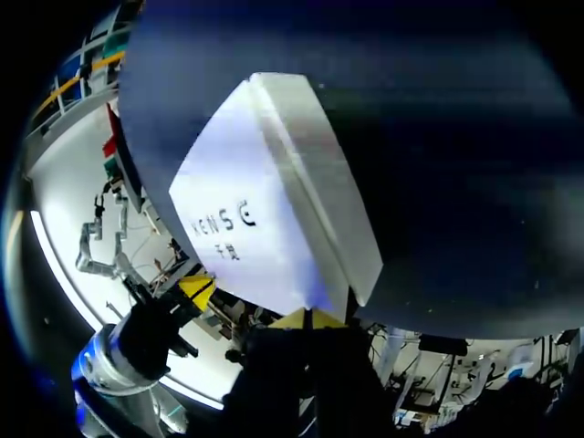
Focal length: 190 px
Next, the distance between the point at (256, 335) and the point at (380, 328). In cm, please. approximately 123.5 cm
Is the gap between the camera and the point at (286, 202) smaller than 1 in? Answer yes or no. no
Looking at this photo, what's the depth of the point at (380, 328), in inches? approximately 41.4 in
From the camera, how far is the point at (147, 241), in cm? approximately 213.8 cm
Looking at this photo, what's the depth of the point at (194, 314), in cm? approximately 19.8 cm
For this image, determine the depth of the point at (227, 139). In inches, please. approximately 3.3 in
